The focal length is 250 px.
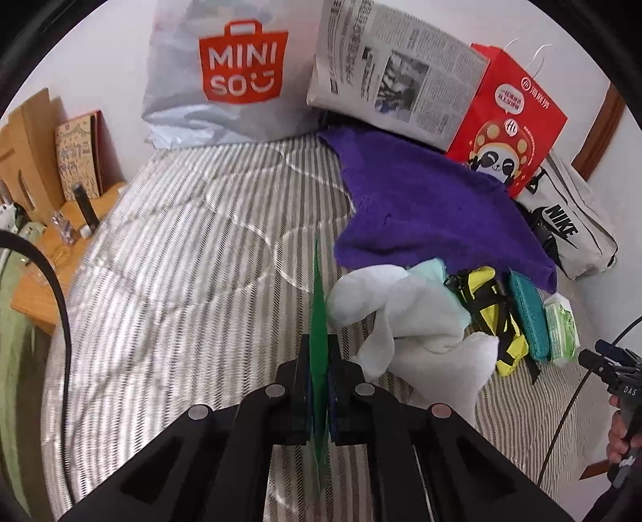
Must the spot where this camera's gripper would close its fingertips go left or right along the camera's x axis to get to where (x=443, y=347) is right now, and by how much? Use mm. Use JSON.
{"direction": "right", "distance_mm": 76}

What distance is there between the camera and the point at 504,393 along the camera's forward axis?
159mm

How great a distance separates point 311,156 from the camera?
28.7 cm

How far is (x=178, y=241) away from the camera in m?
0.17

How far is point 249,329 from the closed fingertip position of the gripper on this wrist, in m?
0.05

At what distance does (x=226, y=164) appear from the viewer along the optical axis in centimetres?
24.1

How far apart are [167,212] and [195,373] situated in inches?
5.71

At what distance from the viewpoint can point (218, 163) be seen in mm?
240

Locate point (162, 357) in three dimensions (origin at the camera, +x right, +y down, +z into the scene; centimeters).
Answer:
(-9.5, 4.8, 12.5)

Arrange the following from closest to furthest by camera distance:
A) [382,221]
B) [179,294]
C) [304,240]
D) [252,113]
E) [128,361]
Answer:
[128,361] → [179,294] → [382,221] → [304,240] → [252,113]

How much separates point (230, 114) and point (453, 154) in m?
0.35

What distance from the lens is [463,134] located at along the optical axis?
303 mm

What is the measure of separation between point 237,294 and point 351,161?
0.18 m

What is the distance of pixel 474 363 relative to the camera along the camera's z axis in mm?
114

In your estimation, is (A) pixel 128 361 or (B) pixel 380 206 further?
(B) pixel 380 206

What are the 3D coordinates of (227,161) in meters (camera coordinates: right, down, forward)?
(-0.102, -0.134, 0.245)

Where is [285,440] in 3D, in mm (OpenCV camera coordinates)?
(-10, 49, 64)

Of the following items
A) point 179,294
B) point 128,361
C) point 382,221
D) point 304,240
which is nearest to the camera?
point 128,361

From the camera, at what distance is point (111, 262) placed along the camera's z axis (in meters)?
0.15

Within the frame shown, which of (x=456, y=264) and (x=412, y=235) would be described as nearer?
(x=412, y=235)

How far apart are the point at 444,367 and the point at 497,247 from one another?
0.834ft

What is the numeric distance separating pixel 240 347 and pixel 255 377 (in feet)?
0.07

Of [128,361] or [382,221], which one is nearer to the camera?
[128,361]

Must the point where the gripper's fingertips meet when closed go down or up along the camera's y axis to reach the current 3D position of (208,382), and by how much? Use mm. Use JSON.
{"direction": "down", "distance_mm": 26}

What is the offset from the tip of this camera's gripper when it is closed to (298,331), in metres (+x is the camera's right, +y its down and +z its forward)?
(-0.012, -0.001, 0.027)

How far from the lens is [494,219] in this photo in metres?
0.33

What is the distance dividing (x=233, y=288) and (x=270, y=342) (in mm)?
46
